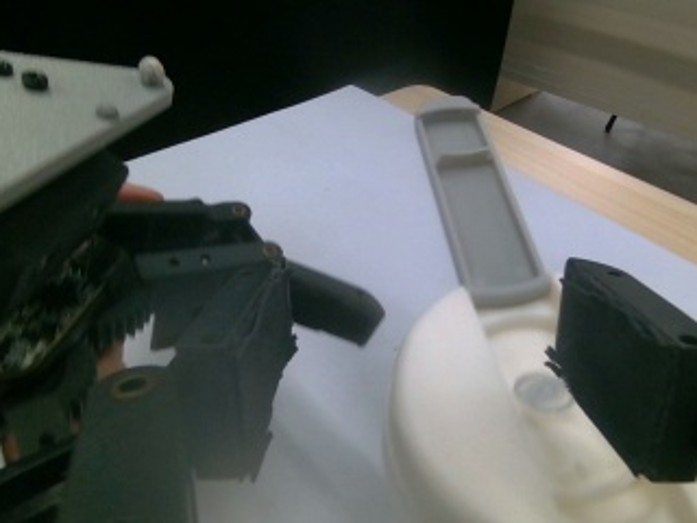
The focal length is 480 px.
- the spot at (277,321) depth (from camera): 88 millimetres.
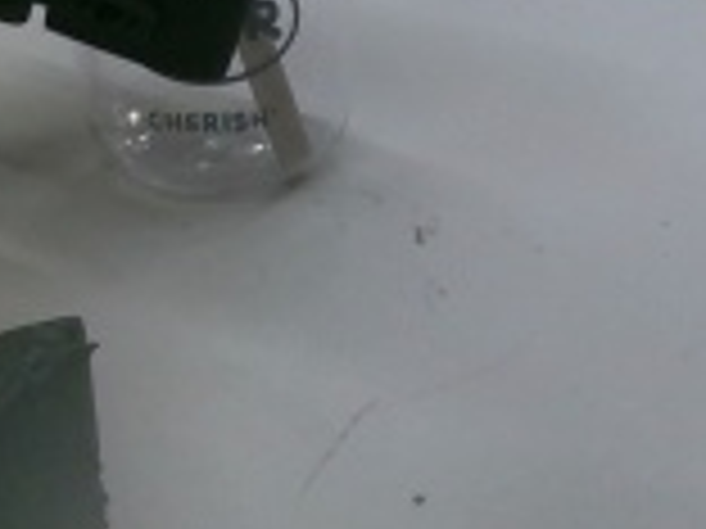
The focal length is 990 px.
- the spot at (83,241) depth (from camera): 248 millimetres.
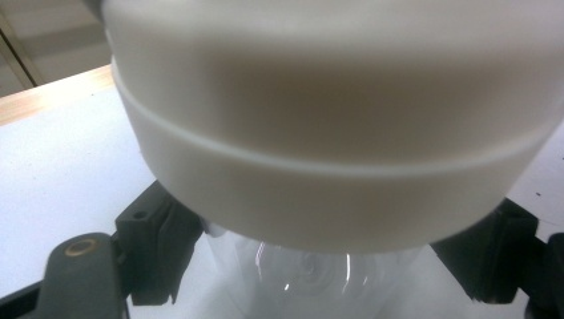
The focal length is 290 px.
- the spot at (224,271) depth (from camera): 128 millimetres.
